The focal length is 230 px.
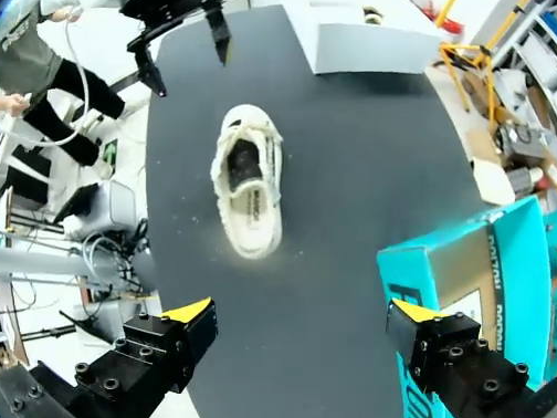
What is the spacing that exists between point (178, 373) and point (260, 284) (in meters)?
0.298

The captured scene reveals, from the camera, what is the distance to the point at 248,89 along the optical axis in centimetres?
44.3

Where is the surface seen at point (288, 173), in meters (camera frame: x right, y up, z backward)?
(0.017, 0.062, -0.397)

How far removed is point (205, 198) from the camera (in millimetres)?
396

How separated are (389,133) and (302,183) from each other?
0.677ft

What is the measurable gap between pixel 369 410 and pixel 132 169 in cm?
160.0

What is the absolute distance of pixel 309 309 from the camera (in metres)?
0.345

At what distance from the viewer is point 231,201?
13.36 inches

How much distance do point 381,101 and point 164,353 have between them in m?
0.524

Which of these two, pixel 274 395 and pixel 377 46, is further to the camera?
pixel 377 46

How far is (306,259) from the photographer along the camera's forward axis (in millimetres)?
363

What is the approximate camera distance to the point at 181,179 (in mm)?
407

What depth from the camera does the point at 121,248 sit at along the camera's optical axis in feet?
3.219

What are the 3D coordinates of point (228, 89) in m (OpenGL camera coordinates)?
(-0.113, 0.256, -0.447)

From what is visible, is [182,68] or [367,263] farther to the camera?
[182,68]

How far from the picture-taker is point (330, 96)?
42.9 cm

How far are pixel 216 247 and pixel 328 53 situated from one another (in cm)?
42.4

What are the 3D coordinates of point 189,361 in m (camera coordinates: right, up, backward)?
(-0.039, -0.062, -0.077)

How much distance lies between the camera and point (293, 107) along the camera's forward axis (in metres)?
0.426

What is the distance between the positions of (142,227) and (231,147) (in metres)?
0.970

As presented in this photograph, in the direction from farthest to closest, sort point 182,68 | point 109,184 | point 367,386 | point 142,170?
point 142,170
point 109,184
point 182,68
point 367,386

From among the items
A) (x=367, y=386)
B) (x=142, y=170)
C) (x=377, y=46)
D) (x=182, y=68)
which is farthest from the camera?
(x=142, y=170)

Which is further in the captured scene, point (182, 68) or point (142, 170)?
point (142, 170)
